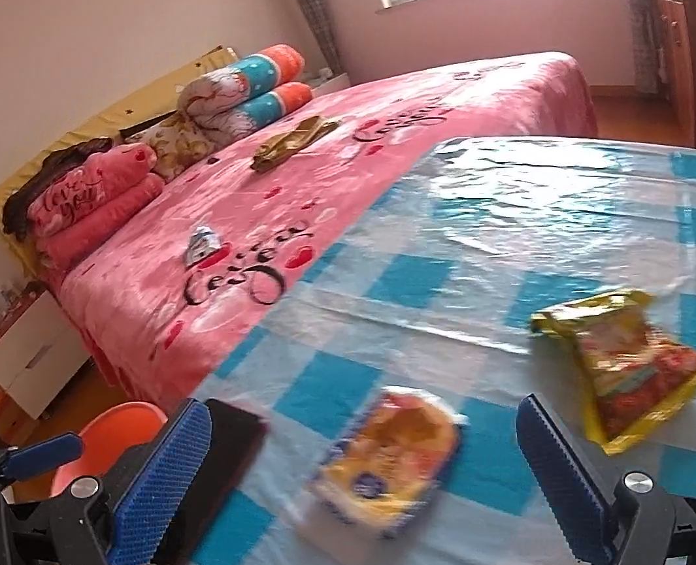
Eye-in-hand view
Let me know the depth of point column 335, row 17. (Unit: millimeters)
Relative to the camera, point column 335, row 17 sits at a depth of 2672 millimeters.

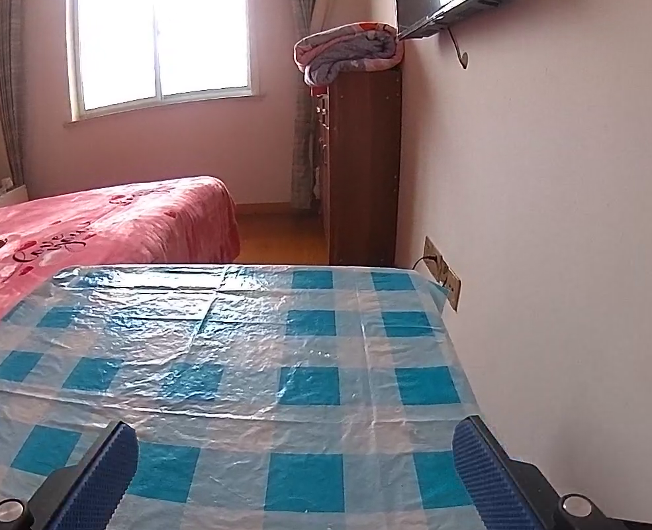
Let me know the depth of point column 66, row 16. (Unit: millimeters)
Relative to the camera, point column 66, row 16 sits at a depth of 2199 millimeters.

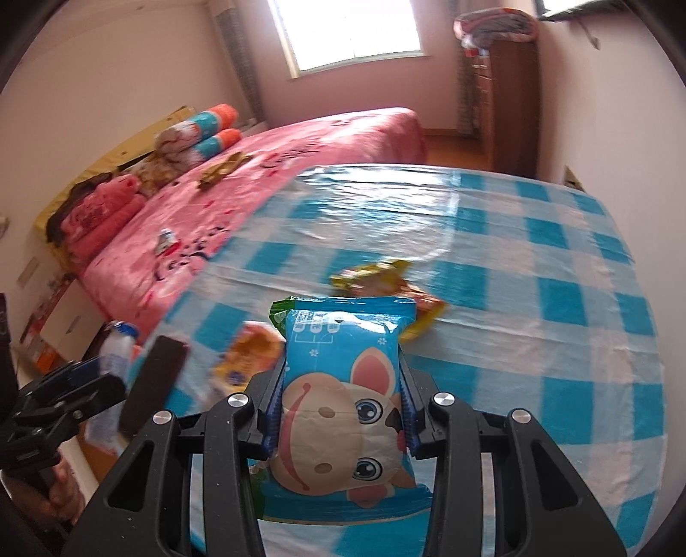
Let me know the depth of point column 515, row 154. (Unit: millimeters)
Relative to the camera, point column 515, row 154 sits at a depth of 1204 millimeters.

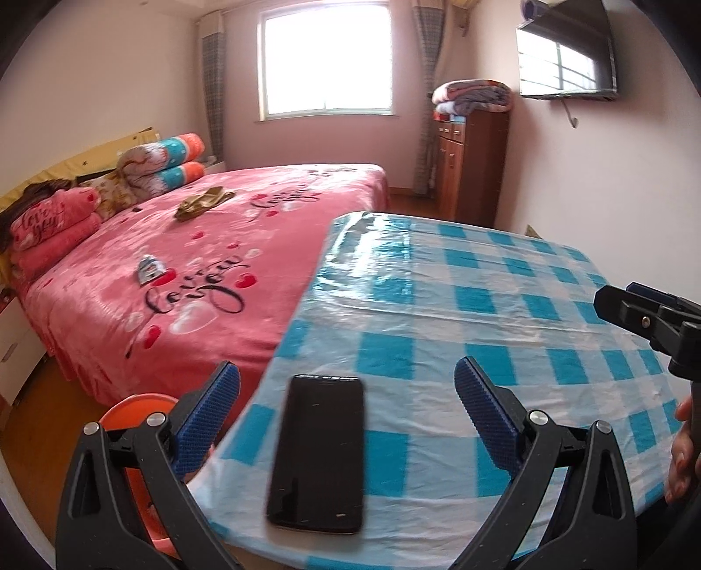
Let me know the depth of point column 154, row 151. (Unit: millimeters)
Relative to the camera, point column 154, row 151 sits at a depth of 1319 millimeters.

